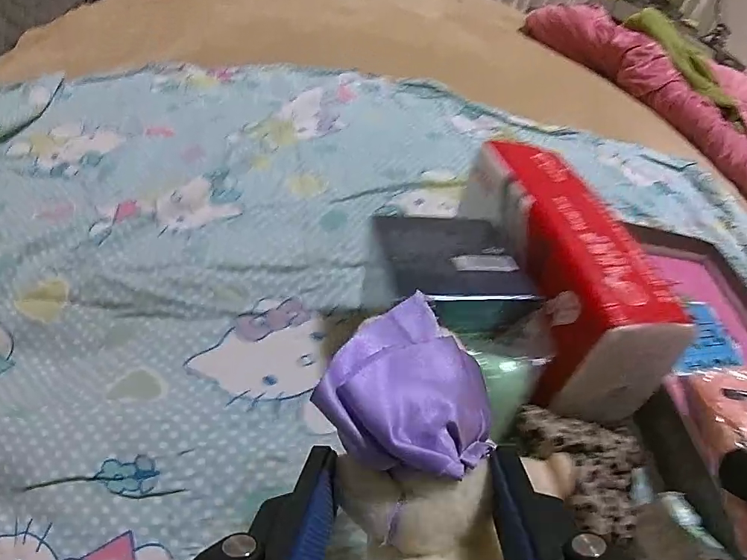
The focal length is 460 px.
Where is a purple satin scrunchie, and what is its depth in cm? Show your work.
Position in the image: (402, 396)
Edge pixels: (354, 335), (465, 474)
Apparent size = √((465 - 354)² + (474 - 335)²) = 178 px
Actual size ≈ 4.3 cm
Depth = focal length × actual size / apparent size = 460 × 4.3 / 178 = 11.1 cm
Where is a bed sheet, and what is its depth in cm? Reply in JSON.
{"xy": [99, 288], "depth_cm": 22.1}
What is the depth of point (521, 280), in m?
0.224
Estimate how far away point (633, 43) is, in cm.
83.5
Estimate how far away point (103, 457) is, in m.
0.161
